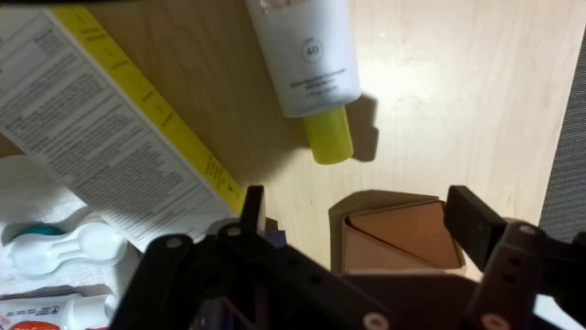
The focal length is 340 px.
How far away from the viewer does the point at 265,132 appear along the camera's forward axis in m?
0.188

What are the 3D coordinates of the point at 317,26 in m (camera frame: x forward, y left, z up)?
(0.148, -0.010, 0.062)

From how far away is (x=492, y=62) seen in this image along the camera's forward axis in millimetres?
190

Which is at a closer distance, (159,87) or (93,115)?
(93,115)

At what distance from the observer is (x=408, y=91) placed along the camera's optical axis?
0.623 feet

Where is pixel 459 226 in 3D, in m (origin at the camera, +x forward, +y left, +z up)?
(0.148, -0.072, -0.027)

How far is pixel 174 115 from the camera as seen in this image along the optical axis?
0.541 feet

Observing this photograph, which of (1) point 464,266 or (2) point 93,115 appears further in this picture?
(1) point 464,266

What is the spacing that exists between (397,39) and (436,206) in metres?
0.108

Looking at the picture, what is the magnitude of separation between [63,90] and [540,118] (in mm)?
254

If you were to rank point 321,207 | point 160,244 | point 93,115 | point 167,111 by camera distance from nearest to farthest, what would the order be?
point 160,244 < point 93,115 < point 167,111 < point 321,207

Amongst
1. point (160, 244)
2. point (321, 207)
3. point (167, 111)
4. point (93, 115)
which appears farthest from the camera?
point (321, 207)

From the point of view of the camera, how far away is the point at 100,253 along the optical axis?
0.184 m

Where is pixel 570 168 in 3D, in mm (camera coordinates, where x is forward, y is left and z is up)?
(1217, -997, -8)

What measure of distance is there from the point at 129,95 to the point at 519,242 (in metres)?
0.152

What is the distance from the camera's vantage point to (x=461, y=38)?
0.595ft

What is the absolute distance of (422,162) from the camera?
0.690 feet

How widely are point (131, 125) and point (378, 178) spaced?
0.142 metres

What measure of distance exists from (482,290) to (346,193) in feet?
0.440

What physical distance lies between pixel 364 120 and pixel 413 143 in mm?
36

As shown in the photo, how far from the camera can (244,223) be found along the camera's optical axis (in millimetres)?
121

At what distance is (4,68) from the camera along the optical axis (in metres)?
0.122

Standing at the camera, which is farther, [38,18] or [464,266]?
[464,266]
